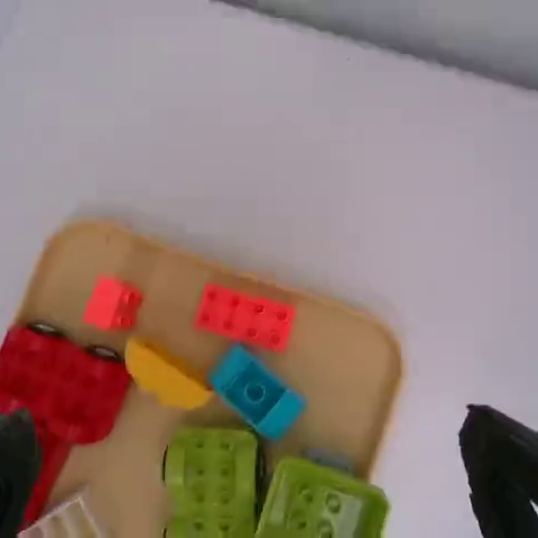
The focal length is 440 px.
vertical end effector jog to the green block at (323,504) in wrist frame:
6.3 in down
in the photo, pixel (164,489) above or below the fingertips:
below
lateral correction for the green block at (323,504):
1.7 in to the right
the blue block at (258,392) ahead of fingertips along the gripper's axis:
5.9 in
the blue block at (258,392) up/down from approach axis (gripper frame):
4.8 in down
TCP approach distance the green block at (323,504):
3.9 in
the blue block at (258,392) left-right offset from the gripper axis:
0.2 in to the right
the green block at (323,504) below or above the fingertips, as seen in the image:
below
